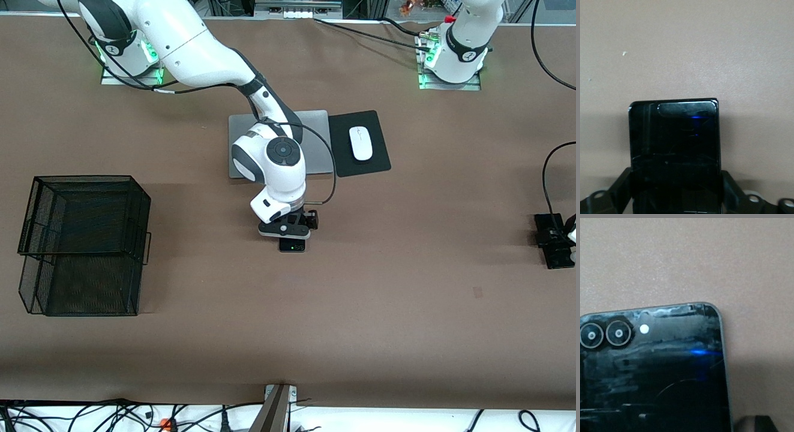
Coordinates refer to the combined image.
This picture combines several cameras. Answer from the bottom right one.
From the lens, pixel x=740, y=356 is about 14.8 cm away.
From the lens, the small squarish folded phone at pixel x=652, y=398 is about 13.4 cm away.
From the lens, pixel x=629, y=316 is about 13.6 cm away.
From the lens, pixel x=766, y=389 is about 14.6 cm away.
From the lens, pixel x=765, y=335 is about 14.7 cm away.
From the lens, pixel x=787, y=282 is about 14.7 cm away.
